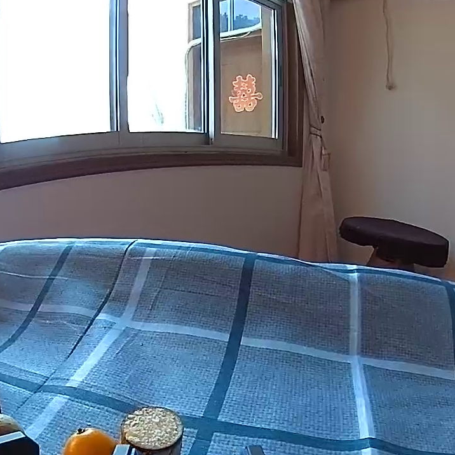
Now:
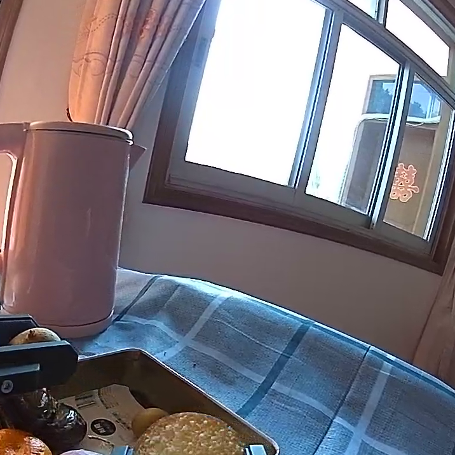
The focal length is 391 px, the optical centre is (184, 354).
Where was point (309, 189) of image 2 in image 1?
[135, 127]
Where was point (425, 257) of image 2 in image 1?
[278, 154]
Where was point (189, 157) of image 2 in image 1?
[3, 139]
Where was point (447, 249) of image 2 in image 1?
[299, 140]
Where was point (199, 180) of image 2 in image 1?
[20, 155]
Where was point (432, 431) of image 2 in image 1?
[208, 295]
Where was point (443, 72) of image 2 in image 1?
out of view
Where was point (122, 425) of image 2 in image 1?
out of view
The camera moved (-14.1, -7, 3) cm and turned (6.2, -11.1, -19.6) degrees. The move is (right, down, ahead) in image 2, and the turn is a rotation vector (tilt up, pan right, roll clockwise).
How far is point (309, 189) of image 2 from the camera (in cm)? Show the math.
Same point in image 1: (135, 127)
Lens distortion: too large to triangulate
Estimated depth ≈ 143.8 cm
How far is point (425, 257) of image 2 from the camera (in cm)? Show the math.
Same point in image 1: (278, 154)
Lens distortion: too large to triangulate
Estimated depth ≈ 179.7 cm
